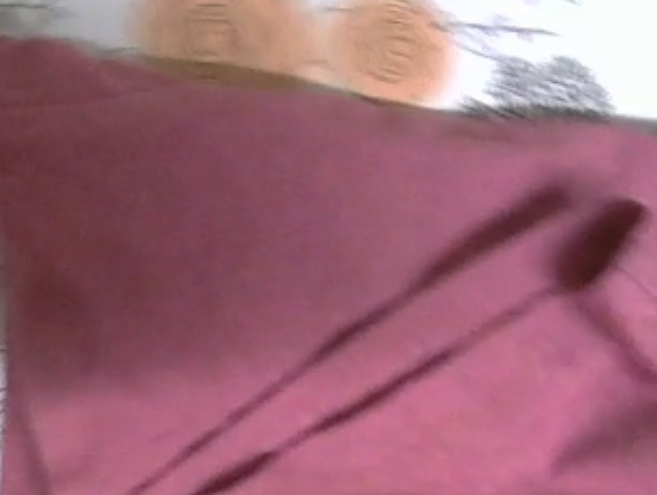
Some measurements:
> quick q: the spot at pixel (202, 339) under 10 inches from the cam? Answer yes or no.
Yes.
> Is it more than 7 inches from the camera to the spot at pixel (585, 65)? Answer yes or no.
Yes.
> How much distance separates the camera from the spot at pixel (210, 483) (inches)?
Its depth is about 6.7 inches.
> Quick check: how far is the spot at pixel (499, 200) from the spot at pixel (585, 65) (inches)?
Somewhere around 2.0 inches.
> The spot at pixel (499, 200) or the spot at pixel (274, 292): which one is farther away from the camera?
Probably the spot at pixel (499, 200).
